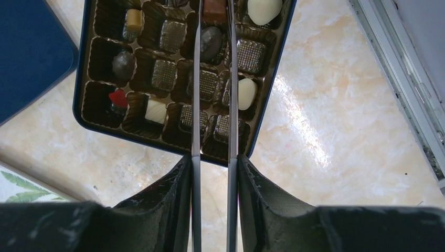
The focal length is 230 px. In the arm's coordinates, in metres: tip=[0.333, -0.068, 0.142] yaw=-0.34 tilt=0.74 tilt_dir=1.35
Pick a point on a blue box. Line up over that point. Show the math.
Blue box: at (79, 94)
Spot straight below the gripper: (229, 130)
Gap right in the image ≈ -0.147 m
Gap up in the image ≈ 0.041 m
Image right, in the arm's axes = (cos(yaw), sin(yaw)) = (cos(-0.34), sin(-0.34)) = (0.943, -0.333)
Image up, in the arm's axes = (-sin(yaw), cos(yaw)) = (0.333, 0.943)
Move = gap right · image right + gap up · image up = -0.147 · (0.943, -0.333) + 0.041 · (0.333, 0.943) = (-0.125, 0.088) m
Goal = tip + move = (0.333, -0.068) + (-0.125, 0.088) = (0.208, 0.020) m
Length of the move = √((-0.125)² + 0.088²) = 0.153 m
Lined up already (within 0.02 m)? 0.153 ≥ 0.02, so no
